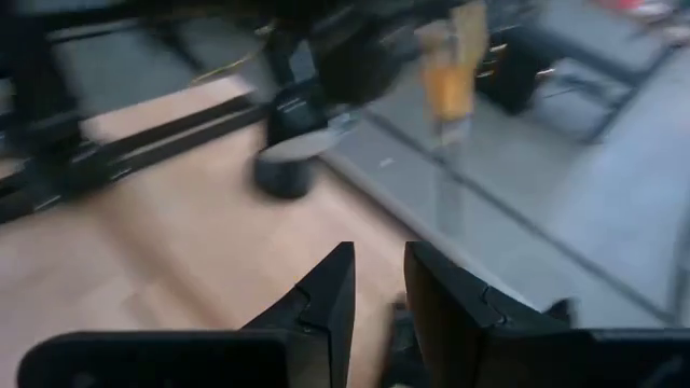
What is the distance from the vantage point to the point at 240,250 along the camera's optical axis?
1.851 feet

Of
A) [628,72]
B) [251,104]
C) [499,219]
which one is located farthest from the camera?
[628,72]

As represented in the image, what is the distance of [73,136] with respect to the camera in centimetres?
51.1

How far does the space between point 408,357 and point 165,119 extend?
0.652m

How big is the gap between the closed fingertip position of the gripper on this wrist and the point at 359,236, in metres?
0.526

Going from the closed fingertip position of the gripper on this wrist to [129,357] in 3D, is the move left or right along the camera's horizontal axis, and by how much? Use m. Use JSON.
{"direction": "left", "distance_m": 0.033}

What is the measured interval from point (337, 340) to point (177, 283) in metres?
0.514

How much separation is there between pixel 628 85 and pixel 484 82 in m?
1.020

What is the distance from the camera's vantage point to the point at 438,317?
0.077 metres

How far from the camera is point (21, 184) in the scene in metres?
0.540

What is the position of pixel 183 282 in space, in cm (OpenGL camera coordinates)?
(-24.4, -12.8, -51.0)

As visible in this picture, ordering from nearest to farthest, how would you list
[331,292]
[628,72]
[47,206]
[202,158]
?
[331,292], [47,206], [202,158], [628,72]

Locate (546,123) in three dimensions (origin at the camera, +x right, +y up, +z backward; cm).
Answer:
(161.8, 59.8, -290.2)

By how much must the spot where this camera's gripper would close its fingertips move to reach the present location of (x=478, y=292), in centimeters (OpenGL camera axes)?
(1.5, -0.1, 3.8)

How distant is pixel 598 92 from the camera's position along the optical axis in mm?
2902

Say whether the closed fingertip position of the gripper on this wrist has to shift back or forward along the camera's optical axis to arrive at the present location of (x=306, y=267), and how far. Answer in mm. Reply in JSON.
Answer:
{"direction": "forward", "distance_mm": 459}

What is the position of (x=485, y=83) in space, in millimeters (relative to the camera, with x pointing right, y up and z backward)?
(1106, 922, -2883)

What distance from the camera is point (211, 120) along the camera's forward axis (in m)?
0.749

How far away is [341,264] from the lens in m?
0.087

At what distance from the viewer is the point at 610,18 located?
255.5cm

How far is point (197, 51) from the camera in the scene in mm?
2644

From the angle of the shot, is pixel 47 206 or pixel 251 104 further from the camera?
pixel 251 104

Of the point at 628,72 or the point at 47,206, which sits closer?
the point at 47,206

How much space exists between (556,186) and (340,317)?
2662 mm

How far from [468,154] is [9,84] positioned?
7.602 feet

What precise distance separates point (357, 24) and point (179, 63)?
2746mm

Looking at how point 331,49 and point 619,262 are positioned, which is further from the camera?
point 619,262
